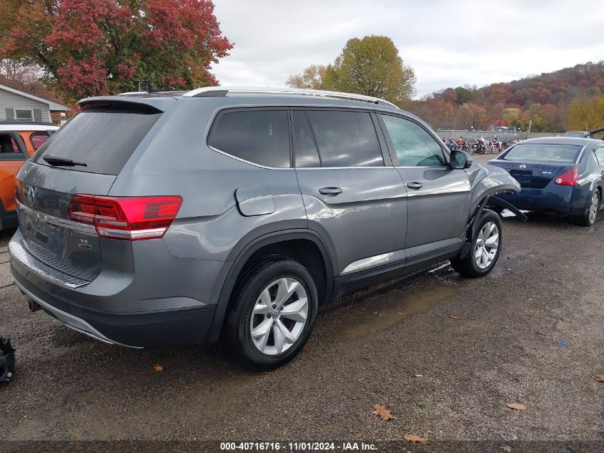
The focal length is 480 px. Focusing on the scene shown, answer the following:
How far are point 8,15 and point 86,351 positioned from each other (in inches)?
1120

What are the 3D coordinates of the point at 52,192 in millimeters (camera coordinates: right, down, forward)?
(-1484, -204, 2828)

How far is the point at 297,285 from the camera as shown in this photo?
326 cm

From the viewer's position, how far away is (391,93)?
58469 millimetres

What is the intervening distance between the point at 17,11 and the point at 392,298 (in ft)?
95.2

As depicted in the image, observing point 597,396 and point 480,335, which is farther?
point 480,335

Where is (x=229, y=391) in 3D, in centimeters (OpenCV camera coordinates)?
(-47, 106, 304)

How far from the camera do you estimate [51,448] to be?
2.49 m

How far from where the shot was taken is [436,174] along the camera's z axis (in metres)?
4.46

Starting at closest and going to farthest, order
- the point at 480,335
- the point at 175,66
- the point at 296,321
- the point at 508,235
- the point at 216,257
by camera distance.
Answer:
the point at 216,257 < the point at 296,321 < the point at 480,335 < the point at 508,235 < the point at 175,66

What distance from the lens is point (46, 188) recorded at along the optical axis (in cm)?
289

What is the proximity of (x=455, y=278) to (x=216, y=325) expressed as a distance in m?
3.48

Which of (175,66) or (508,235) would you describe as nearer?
(508,235)

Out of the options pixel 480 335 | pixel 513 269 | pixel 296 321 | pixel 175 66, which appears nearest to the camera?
pixel 296 321

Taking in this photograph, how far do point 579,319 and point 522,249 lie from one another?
2.70 m

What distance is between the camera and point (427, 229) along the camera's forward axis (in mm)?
4344

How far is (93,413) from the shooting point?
2789 millimetres

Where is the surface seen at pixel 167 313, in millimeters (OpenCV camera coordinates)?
(-751, 487, 2656)

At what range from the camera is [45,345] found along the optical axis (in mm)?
3578

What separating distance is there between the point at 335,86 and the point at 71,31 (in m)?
45.5

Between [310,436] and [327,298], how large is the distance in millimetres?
1180

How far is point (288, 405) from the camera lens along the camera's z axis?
2914 mm
